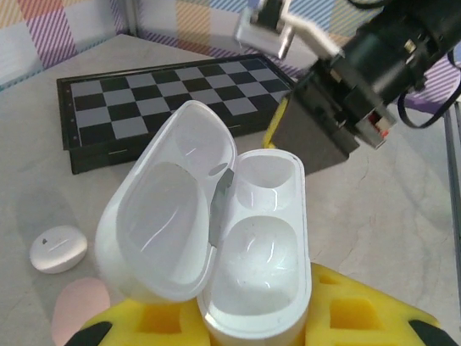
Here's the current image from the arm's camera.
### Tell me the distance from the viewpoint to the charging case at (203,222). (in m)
0.070 m

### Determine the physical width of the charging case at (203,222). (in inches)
1.5 in

